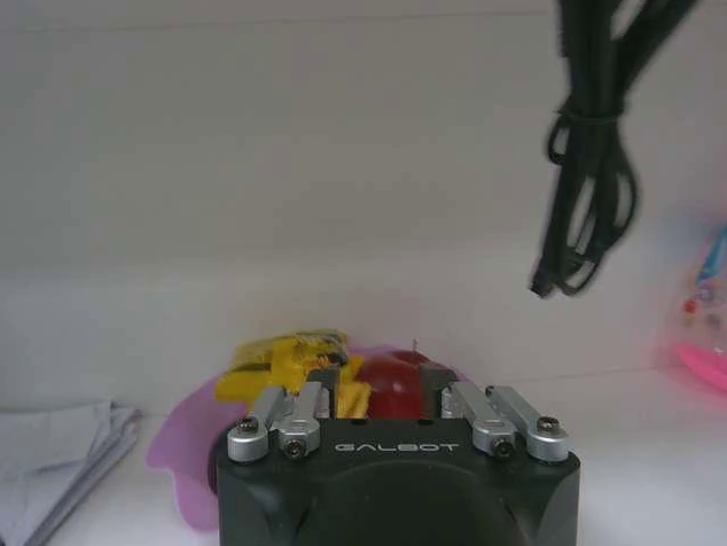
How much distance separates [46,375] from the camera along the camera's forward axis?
0.418 metres

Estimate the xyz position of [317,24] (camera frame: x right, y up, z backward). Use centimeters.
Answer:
(-3.7, 19.4, -35.0)

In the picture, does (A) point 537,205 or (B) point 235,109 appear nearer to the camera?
(B) point 235,109

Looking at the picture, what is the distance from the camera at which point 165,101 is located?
35.7 centimetres

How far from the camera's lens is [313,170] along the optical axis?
0.386 meters

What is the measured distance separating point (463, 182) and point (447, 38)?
119 mm

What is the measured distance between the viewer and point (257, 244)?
15.91 inches

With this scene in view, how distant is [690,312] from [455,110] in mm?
324

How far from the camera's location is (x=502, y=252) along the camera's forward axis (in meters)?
0.429

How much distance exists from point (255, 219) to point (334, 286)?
9.5 centimetres

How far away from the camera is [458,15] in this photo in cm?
35.8

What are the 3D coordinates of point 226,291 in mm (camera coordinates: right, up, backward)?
(-127, -18, -415)

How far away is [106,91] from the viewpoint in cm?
35.0

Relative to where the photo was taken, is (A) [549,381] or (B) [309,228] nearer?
(B) [309,228]

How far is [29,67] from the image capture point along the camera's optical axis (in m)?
0.338

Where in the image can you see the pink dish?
(195, 439)

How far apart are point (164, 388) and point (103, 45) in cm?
30.4

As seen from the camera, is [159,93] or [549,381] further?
[549,381]
